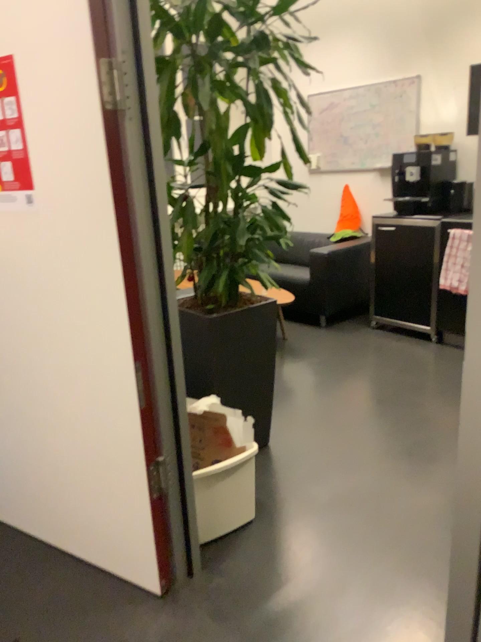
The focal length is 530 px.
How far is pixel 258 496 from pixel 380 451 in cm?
67

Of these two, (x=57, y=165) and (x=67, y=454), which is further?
(x=67, y=454)

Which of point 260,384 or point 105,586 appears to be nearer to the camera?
point 105,586

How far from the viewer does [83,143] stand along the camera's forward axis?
54.3 inches

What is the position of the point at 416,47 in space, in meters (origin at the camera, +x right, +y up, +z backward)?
(1.37, 2.07, -4.11)

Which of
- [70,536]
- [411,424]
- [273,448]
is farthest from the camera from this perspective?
[411,424]

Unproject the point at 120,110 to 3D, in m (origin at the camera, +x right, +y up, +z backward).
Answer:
(-0.31, 0.53, -1.37)

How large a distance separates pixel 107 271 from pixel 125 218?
0.15 metres

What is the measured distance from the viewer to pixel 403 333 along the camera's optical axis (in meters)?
4.09

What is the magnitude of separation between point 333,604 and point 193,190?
5.37ft

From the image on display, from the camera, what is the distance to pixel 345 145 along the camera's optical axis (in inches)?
187

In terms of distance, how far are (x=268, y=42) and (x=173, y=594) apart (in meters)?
2.10

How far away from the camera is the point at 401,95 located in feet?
14.0

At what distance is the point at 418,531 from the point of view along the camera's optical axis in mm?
1964

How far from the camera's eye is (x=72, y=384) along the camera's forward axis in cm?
168

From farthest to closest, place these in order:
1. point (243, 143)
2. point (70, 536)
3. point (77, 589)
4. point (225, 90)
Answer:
1. point (243, 143)
2. point (225, 90)
3. point (70, 536)
4. point (77, 589)

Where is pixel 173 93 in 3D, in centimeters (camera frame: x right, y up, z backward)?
(-27, 89, -212)

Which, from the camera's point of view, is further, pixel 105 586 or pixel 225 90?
pixel 225 90

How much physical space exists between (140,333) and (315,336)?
109 inches

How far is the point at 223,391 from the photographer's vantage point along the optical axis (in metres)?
2.36

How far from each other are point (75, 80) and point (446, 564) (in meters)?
1.87

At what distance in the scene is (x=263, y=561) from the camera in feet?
6.04

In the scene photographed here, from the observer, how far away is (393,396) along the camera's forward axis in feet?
10.0
